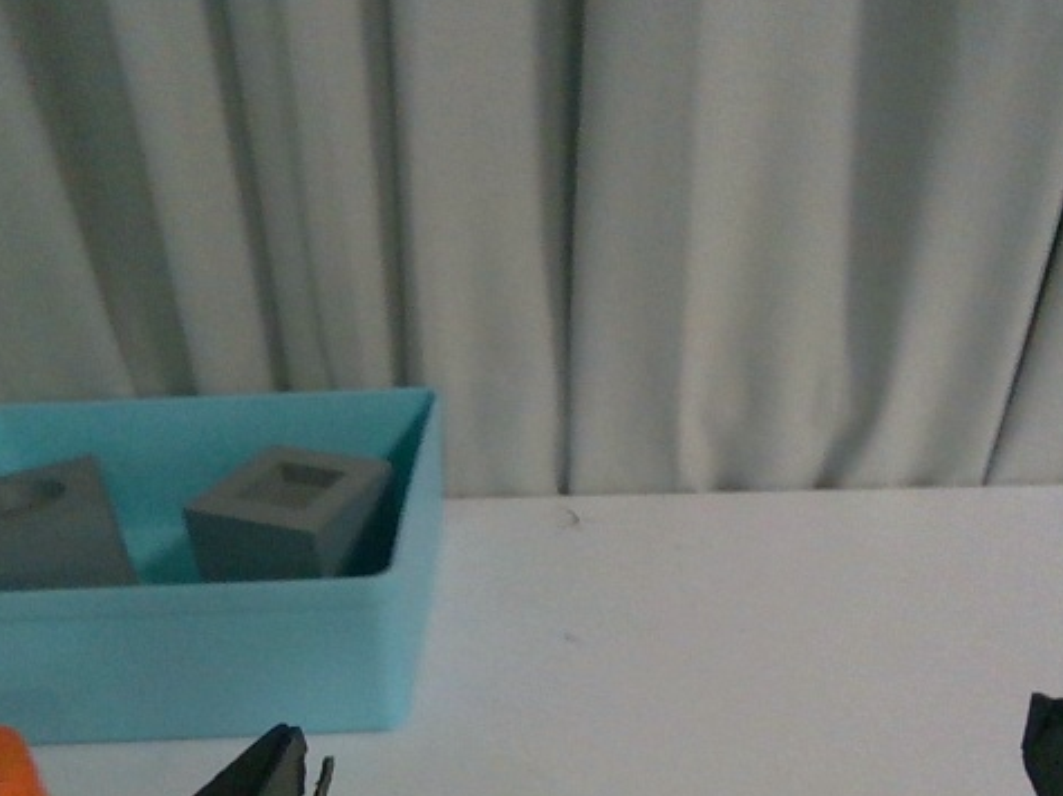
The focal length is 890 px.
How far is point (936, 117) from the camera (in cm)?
53.6
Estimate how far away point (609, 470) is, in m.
0.681
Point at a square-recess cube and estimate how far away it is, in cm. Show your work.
Location: (285, 519)
Edges: (186, 514), (372, 514)
Size in pixels = 372 − 186 = 186 px
Physical size ≈ 10.5 cm
Depth = focal length × physical size / size in pixels = 890 × 10.5 / 186 = 50.2 cm
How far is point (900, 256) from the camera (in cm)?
59.0
